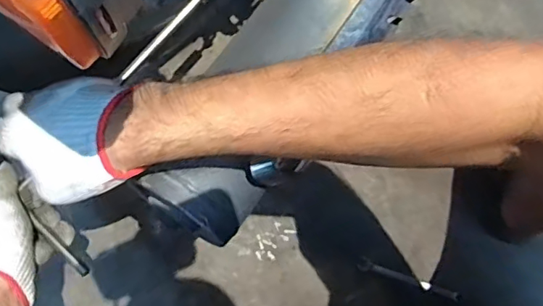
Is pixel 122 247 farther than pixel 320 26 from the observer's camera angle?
Yes

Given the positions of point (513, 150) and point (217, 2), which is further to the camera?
point (217, 2)

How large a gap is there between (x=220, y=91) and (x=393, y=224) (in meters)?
0.543

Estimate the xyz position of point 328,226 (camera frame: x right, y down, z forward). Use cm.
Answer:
(8.2, 10.4, 76.7)

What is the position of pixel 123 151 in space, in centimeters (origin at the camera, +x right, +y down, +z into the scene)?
(-9.0, -0.2, 30.7)

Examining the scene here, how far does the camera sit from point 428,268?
30.46 inches

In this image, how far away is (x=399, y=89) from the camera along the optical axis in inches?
10.32

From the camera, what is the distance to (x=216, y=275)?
0.749 m

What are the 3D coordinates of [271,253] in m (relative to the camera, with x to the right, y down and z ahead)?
(-0.001, 0.141, 0.758)

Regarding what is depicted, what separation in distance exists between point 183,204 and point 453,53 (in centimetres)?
20.6

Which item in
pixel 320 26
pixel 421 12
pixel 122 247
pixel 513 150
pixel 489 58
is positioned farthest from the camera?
pixel 421 12

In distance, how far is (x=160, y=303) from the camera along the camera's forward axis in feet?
2.416

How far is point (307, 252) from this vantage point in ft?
2.501

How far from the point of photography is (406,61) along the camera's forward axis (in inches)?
10.36

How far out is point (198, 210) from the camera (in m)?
0.366

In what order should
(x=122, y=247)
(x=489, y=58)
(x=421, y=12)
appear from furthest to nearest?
(x=421, y=12)
(x=122, y=247)
(x=489, y=58)

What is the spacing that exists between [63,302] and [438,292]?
529 millimetres

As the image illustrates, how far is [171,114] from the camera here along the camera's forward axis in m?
0.299

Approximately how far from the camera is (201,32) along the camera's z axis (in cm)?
77.1

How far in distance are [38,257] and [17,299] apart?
0.045m

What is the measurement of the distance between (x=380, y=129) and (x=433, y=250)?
1.832 feet

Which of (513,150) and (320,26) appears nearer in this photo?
(513,150)

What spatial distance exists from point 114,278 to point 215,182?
432mm
